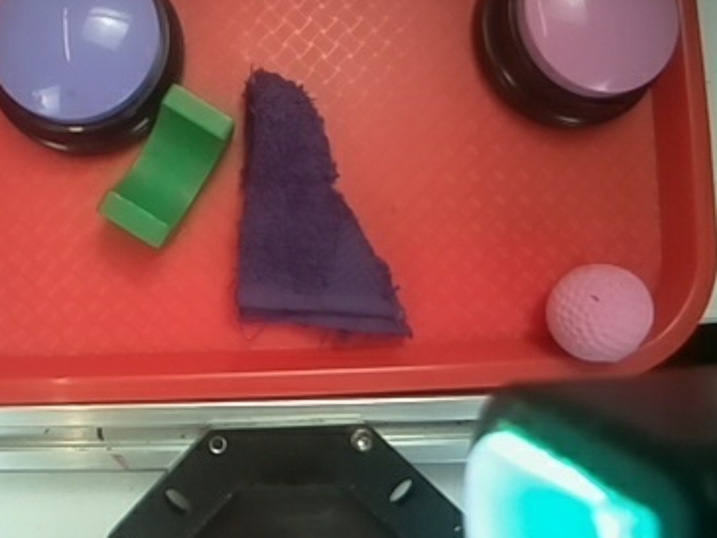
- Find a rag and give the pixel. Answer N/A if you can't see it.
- (304,217)
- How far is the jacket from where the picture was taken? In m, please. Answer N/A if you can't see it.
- N/A
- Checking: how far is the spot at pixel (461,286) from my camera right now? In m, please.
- 0.302 meters.
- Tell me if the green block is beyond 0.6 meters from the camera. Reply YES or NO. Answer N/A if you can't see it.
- NO.
